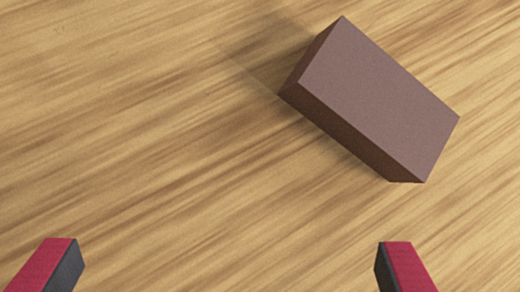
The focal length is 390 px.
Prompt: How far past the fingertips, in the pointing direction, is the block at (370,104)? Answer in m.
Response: Roughly 0.079 m

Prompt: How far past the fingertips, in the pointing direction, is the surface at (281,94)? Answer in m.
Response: Roughly 0.091 m

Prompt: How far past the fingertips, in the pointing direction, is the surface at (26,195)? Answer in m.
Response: Roughly 0.042 m

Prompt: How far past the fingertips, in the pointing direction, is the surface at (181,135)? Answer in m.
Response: Roughly 0.072 m

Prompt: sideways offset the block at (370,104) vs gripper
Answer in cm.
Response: Right 5.6 cm

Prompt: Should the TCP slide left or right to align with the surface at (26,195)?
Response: Left

